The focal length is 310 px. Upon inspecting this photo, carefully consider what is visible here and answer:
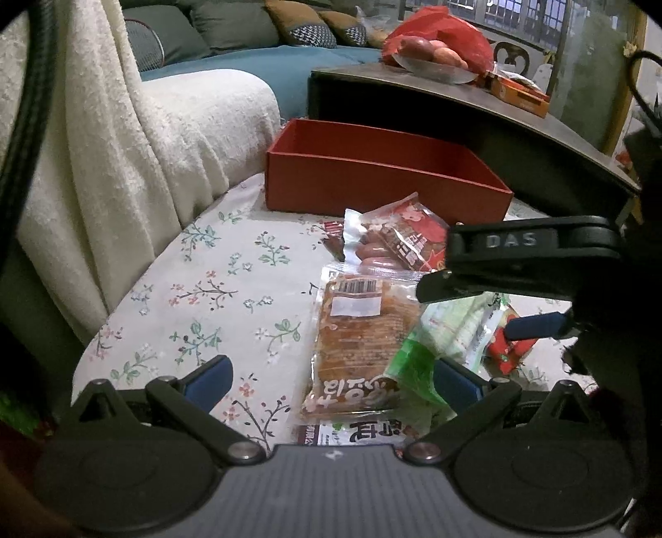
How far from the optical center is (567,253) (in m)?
0.094

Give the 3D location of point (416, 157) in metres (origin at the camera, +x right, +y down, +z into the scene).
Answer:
(0.134, -0.209, 0.454)

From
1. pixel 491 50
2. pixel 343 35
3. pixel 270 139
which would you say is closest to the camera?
pixel 270 139

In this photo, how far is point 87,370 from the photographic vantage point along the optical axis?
0.188 m

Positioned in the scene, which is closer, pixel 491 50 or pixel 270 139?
pixel 270 139

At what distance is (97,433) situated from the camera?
0.052 metres

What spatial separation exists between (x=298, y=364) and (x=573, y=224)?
18.9 cm

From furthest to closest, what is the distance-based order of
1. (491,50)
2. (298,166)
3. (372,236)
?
(491,50), (298,166), (372,236)

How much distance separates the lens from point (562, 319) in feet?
0.538

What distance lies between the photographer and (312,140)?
44.3 centimetres

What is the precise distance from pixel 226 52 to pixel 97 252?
3.748 ft

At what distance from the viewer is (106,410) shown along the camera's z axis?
0.069 m

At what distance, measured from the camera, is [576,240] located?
0.311ft

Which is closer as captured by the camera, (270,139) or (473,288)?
(473,288)

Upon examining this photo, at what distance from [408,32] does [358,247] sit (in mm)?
914

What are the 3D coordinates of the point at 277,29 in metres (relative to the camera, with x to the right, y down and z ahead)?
(-0.259, -1.188, 1.034)

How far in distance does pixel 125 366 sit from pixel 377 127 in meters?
0.494

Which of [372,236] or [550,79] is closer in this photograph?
[372,236]

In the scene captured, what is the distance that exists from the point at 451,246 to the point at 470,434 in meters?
0.087

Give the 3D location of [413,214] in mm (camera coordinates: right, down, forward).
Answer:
(78, -70, 287)

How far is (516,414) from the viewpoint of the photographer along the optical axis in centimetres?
8.1

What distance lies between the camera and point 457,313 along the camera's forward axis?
0.203 metres
